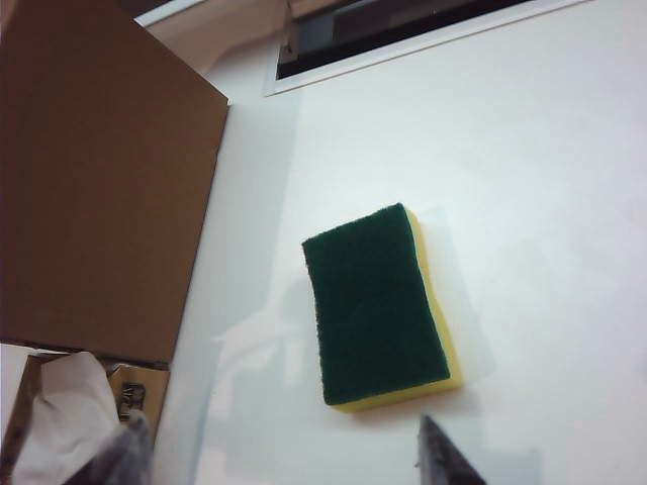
Prompt: Need depth of the point at [64, 39] from the camera.
Response: 29 centimetres

Prompt: Estimate depth: the point at [296, 150].
Response: 36 centimetres

Prompt: Tell which is farther away: the point at [5, 465] or the point at [414, 468].
Response: the point at [5, 465]

Prompt: Measure the point at [624, 415] to the point at [352, 213], straight line.
Response: 19 centimetres

Prompt: What is the range offset of the point at [352, 213] behind the point at [624, 415]?
Response: 11 centimetres

Prompt: Give me the range from the camera to the point at [272, 40].
Response: 43 centimetres

